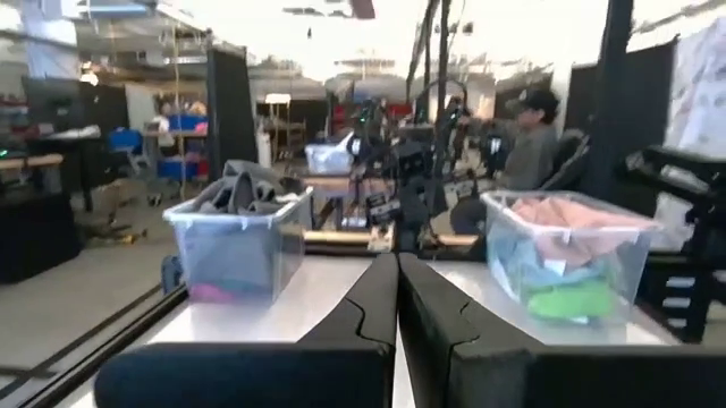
Between the surface at <73, 339> and the surface at <166, 146>, how much farther out is the latter (feet)?
8.9 feet
Give me the depth of the surface at <40, 349>. Measure in feet.
6.3 feet
In three-dimensional space, how far apart are the surface at <166, 146> and the surface at <627, 282> (feet)?
17.1 feet
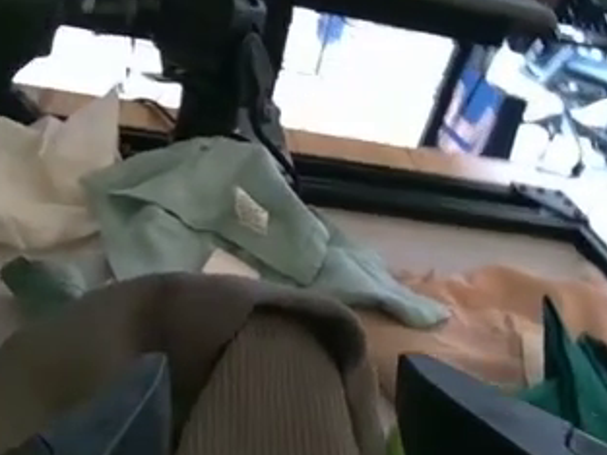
Between the grey towel seen at <237, 405> and the surface at <532, 12>, how much farther out is the latter (feet)?
2.2 feet
Give me the depth of the surface at <441, 122>. Measure in feet.
9.7 feet
In three-dimensional space, how far apart are the surface at <485, 206> and the grey towel seen at <237, 405> (feet)?
1.5 feet
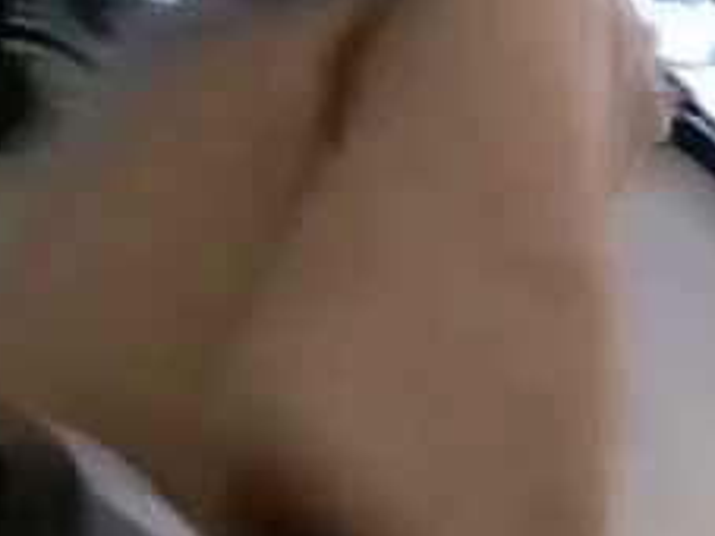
Give me the depth of the surface at <546, 178>. Measure in feet.
0.3 feet
In three-dimensional space, how far apart are the surface at <86, 354> and the surface at <411, 458> (feet)?
0.1 feet
